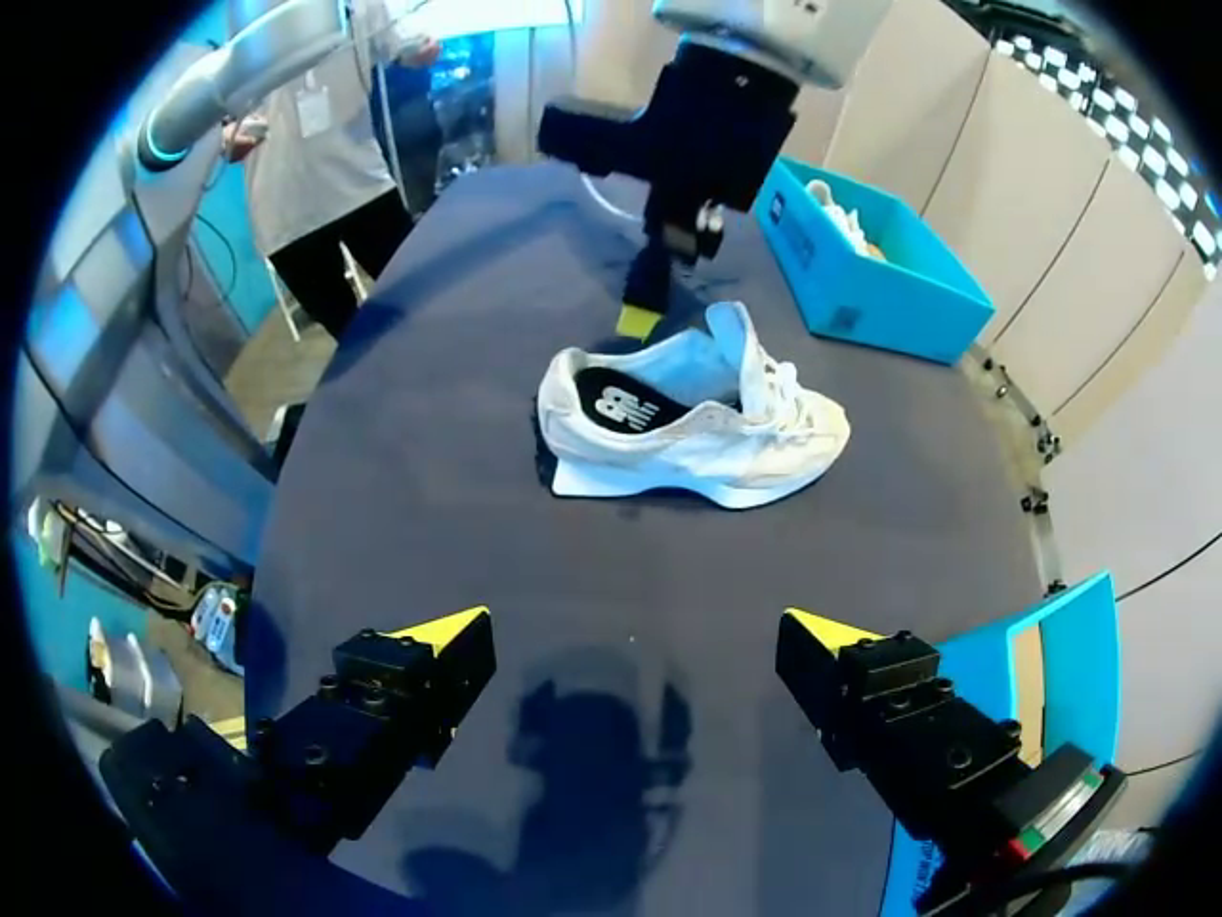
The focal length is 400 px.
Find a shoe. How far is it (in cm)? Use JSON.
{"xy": [688, 430], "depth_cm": 27.5}
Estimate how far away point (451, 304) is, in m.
0.46
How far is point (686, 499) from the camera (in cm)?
35.6
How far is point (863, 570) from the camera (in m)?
0.34
